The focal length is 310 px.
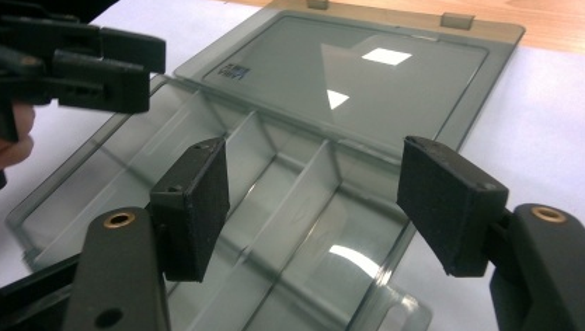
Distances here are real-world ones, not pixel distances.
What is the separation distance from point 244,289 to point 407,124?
0.131m

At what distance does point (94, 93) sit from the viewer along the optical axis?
5.73 inches

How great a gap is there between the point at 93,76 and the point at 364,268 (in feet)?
0.515

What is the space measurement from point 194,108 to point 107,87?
0.056m

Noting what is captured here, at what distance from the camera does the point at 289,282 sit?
153 mm

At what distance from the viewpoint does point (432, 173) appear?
0.077m

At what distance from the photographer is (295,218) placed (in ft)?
0.480

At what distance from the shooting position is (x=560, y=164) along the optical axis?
148mm

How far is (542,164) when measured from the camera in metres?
0.151

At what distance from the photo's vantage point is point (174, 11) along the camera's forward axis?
362 mm

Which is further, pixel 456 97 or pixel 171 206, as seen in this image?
pixel 456 97

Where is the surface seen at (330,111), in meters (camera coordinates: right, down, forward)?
(0.026, -0.037, 0.208)

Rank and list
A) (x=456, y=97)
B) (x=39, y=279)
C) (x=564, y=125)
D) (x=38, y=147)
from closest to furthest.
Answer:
(x=39, y=279) < (x=564, y=125) < (x=456, y=97) < (x=38, y=147)

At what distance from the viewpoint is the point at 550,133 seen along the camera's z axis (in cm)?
15.8

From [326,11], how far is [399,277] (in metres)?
0.233

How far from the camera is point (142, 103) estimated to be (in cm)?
15.6

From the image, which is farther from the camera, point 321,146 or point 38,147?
point 38,147

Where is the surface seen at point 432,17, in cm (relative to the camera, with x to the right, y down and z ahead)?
(11.7, -12.3, 25.1)

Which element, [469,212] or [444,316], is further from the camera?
[444,316]

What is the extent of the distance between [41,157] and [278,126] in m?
0.246

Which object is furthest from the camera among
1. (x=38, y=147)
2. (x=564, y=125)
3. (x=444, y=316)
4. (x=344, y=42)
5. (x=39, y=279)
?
(x=38, y=147)

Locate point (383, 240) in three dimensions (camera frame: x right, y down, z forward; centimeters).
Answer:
(4.6, 3.7, 15.2)

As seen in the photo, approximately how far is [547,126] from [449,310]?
0.112 m
